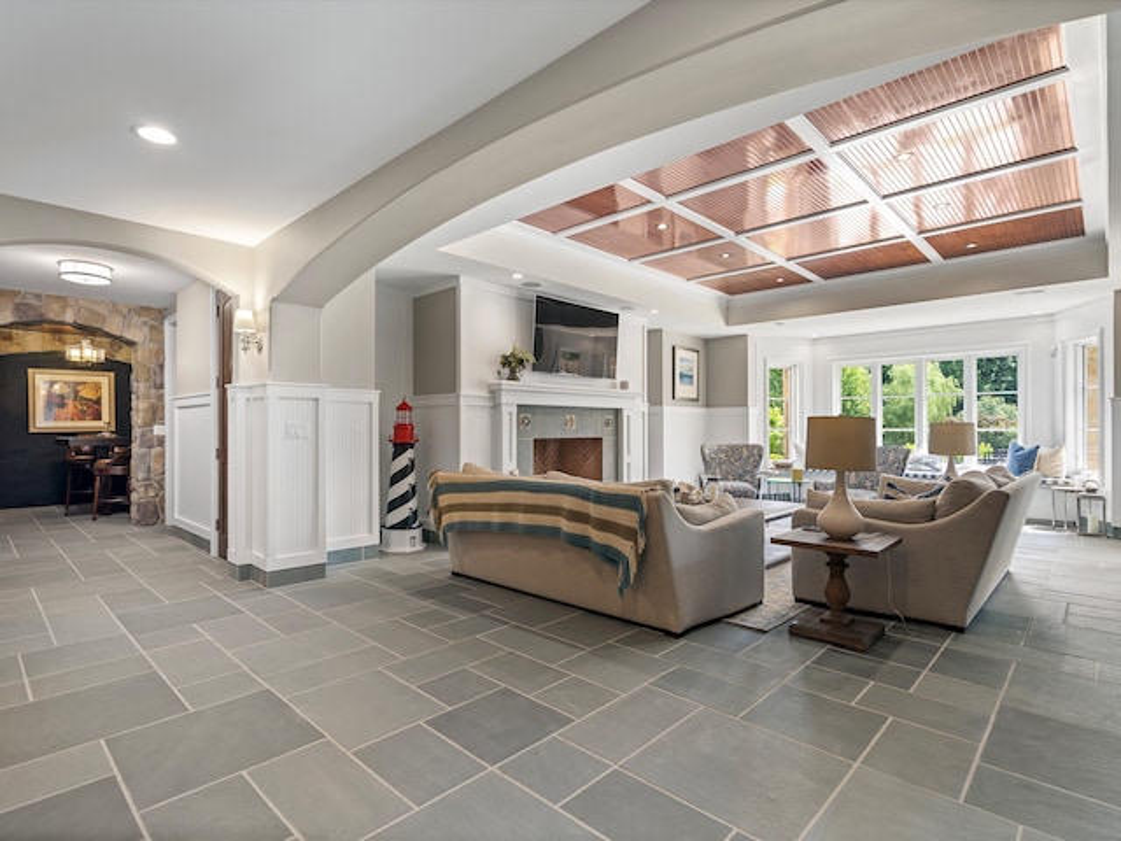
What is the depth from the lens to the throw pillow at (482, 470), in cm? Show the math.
Edges: (459, 471), (501, 474)
Physical size across the view ~ 31.9 cm
Size in the image = sqrt((501 - 459)**2 + (474 - 471)**2) = 42 px
Focal length ~ 600 px
Depth = focal length * physical size / size in the image = 600 * 31.9 / 42 = 455.7 cm
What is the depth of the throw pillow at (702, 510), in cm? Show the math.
Edges: (679, 515), (737, 504)
Physical size across the view ~ 35.3 cm
Size in the image = sqrt((737 - 679)**2 + (515 - 504)**2) = 59 px
Depth = focal length * physical size / size in the image = 600 * 35.3 / 59 = 359.0 cm
